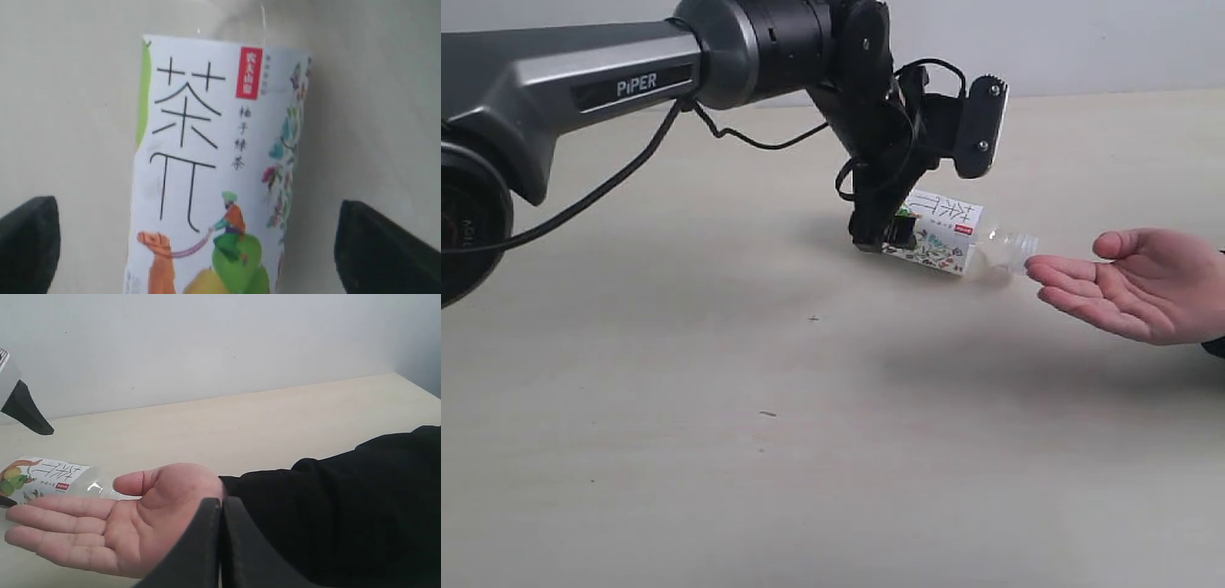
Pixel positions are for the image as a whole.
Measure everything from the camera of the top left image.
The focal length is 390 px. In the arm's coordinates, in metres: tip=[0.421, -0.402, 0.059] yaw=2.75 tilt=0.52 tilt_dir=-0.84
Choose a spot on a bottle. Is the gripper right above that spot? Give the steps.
Bottle: pixel (216, 188)
Going straight down, the gripper lands at: (225, 209)
Error right in the image ~ -0.003 m
Error up in the image ~ 0.006 m
Image right, in the arm's axes = (cos(yaw), sin(yaw)) = (cos(2.75), sin(2.75)) = (-0.924, 0.382)
Image up, in the arm's axes = (-sin(yaw), cos(yaw)) = (-0.382, -0.924)
Move = error right * image right + error up * image up = -0.003 * (-0.924, 0.382) + 0.006 * (-0.382, -0.924) = (0.000, -0.007) m
Goal = tip + move = (0.421, -0.402) + (0.000, -0.007) = (0.421, -0.409) m
Distance to move = sqrt(0.000**2 + (-0.007)**2) = 0.007 m
Lined up (within 0.02 m)? 0.007 < 0.02, so yes
